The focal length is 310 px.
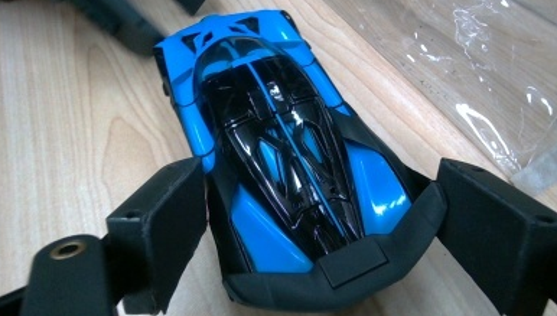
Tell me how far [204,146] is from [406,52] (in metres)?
0.128

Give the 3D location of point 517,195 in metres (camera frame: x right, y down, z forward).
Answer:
(0.055, 0.009, 0.071)

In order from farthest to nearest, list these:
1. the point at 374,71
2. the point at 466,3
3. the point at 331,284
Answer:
the point at 466,3, the point at 374,71, the point at 331,284

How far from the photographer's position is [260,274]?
88mm

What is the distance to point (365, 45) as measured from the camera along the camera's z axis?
0.576ft

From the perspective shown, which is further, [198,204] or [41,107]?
[41,107]

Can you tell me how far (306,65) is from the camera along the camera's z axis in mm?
129

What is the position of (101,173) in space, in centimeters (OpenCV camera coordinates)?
(-7.5, 0.7, 13.5)

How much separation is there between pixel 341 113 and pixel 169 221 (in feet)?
0.215

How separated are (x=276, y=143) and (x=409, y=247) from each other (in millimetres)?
54

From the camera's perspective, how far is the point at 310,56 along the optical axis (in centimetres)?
13.2

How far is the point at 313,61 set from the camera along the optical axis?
13.0cm

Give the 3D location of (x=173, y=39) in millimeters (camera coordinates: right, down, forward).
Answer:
(-48, -55, 147)

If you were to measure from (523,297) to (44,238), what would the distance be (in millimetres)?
153

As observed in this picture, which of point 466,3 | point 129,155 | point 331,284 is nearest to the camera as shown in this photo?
point 331,284

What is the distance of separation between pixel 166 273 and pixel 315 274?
37 mm

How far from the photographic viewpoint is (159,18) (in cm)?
19.2

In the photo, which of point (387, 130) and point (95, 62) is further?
point (95, 62)

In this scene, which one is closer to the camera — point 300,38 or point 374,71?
point 300,38

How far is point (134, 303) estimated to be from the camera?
0.067 metres

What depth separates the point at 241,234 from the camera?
0.098 m

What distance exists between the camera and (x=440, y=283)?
0.357 feet
